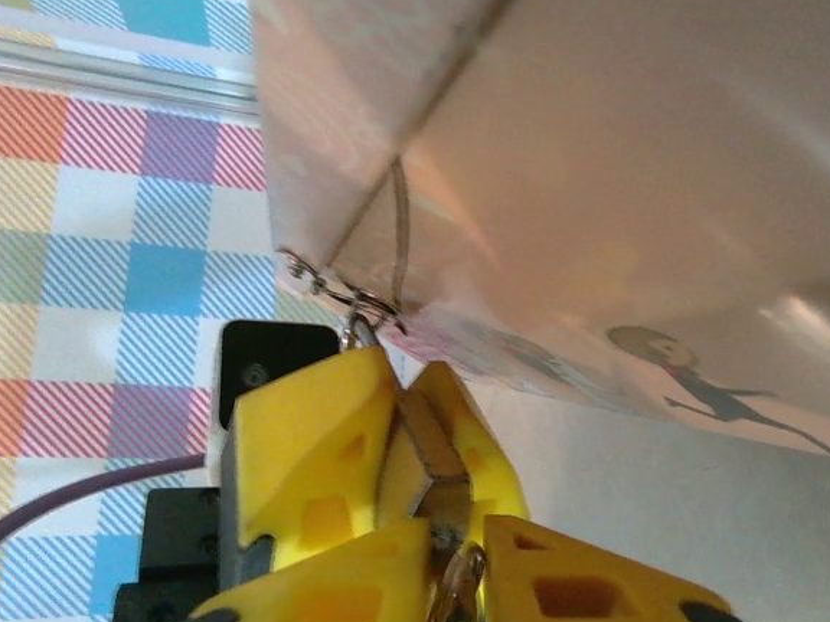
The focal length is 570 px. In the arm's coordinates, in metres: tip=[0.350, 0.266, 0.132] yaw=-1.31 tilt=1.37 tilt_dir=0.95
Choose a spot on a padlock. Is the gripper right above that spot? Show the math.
Padlock: at (427, 468)
Where the gripper would land: (456, 546)
Offset right in the image ≈ 0.005 m (measured parallel to the ground, though from here the point appears left of the landing spot)
Offset up in the image ≈ 0.012 m
Image right, in the arm's axes = (cos(yaw), sin(yaw)) = (cos(-1.31), sin(-1.31)) = (0.258, -0.966)
Image up, in the arm's axes = (-sin(yaw), cos(yaw)) = (0.966, 0.258)
Move = offset right × image right + offset up × image up = 0.005 × (0.258, -0.966) + 0.012 × (0.966, 0.258) = (0.013, -0.002) m
Goal = tip + move = (0.350, 0.266) + (0.013, -0.002) = (0.363, 0.264) m
Distance to move = √(0.013² + (-0.002)²) = 0.013 m
Lined up (within 0.02 m)? 0.013 < 0.02, so yes
